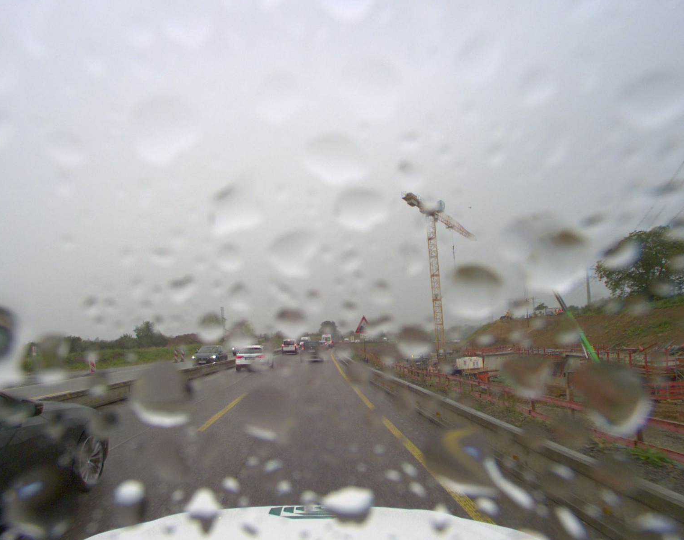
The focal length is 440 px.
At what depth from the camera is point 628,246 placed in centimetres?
8503

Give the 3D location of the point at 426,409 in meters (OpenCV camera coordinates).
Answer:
(1.60, 2.72, 8.51)

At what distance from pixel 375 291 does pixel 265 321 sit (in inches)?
307

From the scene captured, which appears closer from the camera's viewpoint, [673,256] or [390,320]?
[390,320]

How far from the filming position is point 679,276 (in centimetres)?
7944

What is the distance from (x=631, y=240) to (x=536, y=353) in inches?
1264

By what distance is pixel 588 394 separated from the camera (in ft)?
124

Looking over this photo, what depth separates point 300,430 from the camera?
7.19 meters

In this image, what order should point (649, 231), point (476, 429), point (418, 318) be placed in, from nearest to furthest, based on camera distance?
point (476, 429) → point (418, 318) → point (649, 231)

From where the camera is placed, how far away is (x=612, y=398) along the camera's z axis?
118 ft

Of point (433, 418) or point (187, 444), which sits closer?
point (187, 444)

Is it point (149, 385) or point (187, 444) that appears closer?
point (187, 444)

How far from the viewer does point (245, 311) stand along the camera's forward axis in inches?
878

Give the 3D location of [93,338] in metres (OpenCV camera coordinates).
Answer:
(-14.66, 3.89, 23.84)

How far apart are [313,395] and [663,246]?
88.1 metres

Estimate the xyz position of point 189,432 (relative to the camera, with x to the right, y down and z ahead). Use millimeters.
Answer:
(-2701, 2776, 7058)

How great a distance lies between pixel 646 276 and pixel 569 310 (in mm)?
53501

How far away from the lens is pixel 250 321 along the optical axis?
73.3 feet

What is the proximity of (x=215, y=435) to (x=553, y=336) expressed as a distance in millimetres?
82208

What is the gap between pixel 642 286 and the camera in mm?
85955

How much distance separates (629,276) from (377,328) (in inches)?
2955

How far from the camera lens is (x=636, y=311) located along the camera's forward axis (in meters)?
63.5

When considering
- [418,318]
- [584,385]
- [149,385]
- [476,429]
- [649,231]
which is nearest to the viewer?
[476,429]
